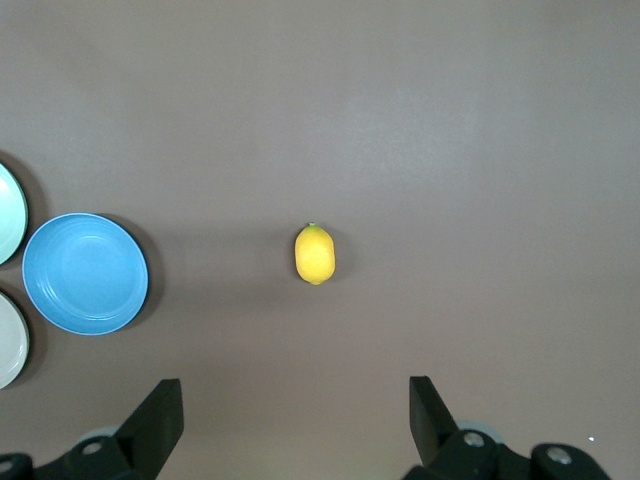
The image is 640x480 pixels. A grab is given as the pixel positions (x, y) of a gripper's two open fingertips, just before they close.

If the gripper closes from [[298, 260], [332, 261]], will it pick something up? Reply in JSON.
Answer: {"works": false, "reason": "too_narrow"}

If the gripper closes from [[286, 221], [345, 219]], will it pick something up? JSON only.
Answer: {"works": false, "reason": "misses"}

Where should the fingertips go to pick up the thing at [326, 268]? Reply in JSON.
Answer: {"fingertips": [[289, 254], [341, 252]]}

